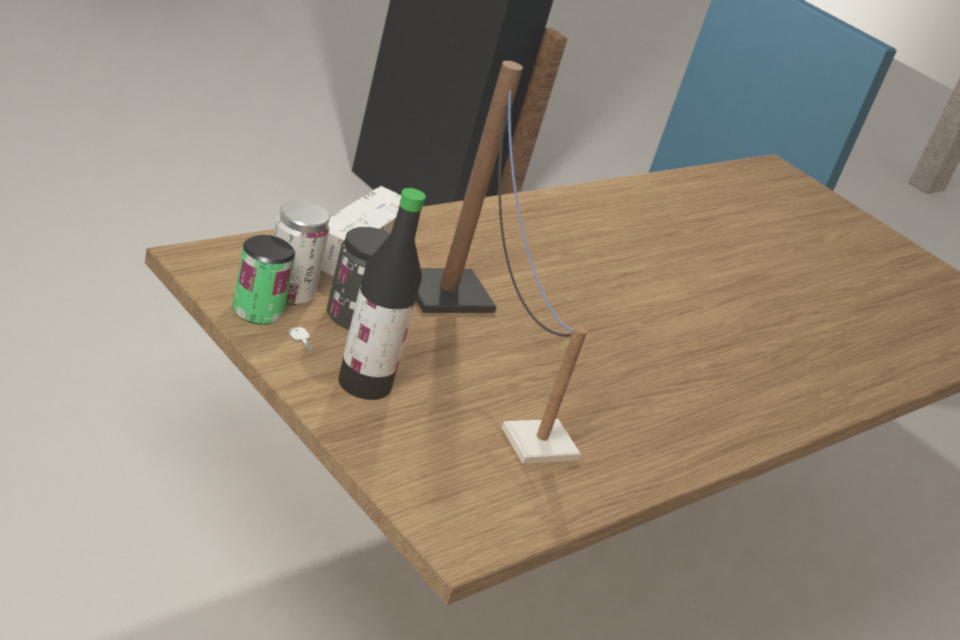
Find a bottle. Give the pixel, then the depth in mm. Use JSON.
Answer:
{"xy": [384, 307], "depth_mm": 1635}

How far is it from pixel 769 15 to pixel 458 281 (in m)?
1.372

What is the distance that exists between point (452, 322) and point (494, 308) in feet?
0.272

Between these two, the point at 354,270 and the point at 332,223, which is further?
the point at 332,223

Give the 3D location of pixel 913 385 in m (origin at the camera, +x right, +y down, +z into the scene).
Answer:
(0.738, 0.111, 2.143)

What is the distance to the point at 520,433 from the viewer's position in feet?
5.626

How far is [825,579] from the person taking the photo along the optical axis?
2.621 m

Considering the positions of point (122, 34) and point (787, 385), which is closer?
point (787, 385)

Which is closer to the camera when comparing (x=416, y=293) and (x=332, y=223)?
(x=416, y=293)

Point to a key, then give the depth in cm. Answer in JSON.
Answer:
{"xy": [300, 336], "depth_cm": 179.4}

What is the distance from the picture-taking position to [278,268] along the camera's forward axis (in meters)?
1.750

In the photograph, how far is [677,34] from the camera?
5532 mm

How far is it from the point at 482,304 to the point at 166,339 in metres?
1.022

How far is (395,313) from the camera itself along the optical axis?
1643mm

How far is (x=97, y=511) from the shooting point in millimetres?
2253

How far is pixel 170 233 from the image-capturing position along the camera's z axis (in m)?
3.094

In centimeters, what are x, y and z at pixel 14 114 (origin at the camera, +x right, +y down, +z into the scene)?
(-125.4, -55.4, 339.4)

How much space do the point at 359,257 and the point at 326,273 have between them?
0.193 meters

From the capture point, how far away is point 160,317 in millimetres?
2792
